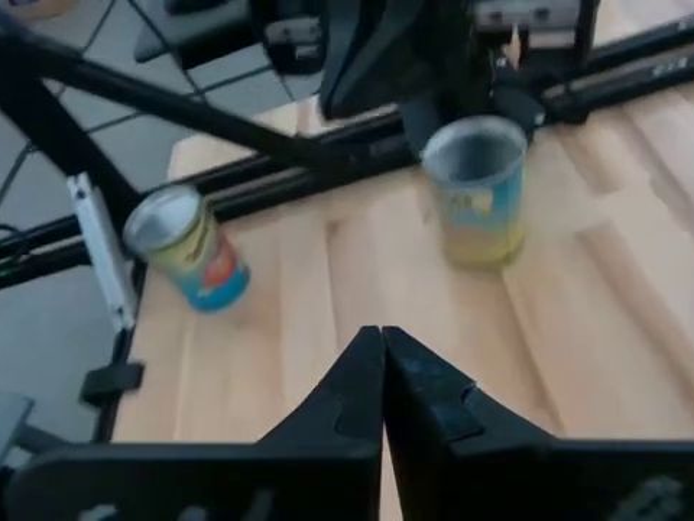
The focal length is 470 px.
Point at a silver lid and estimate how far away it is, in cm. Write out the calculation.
Pixel: (162, 219)
Endpoints: (133, 248), (191, 190)
Size in pixels = √((191 − 133)² + (248 − 190)²) = 82 px
Real size ≈ 6.4 cm
Depth = focal length × real size ÷ size in pixels = 470 × 6.4 ÷ 82 = 36.7 cm
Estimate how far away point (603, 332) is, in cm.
31.6
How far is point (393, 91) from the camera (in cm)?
21.9
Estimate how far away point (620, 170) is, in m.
0.392
